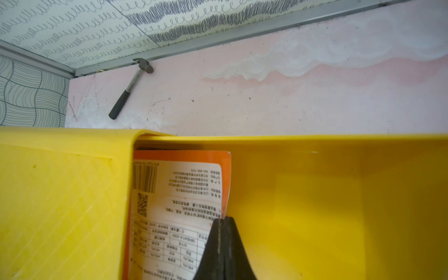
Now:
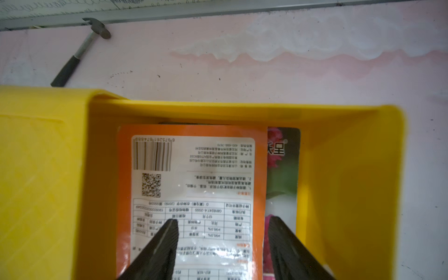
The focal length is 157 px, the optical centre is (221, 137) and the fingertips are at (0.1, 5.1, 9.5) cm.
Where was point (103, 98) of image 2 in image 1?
[145, 136]
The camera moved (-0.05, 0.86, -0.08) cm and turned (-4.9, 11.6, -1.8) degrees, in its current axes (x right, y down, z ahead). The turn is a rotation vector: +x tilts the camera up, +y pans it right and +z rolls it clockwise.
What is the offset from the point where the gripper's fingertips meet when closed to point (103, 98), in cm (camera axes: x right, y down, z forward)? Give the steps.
Match in image 1: (145, 136)
Lens distortion: small, but non-square pixels can throw off triangulation
Estimated depth: about 7.5 cm
Right of the camera: about -5.7 cm
Down from the camera: about -1.7 cm
From the fingertips = (right, down, depth) - fingertips = (-5.7, -1.7, 7.5) - (0.1, 5.1, 9.5) = (-5.8, -6.8, -2.0) cm
Would closing now pinch that exact spot? no
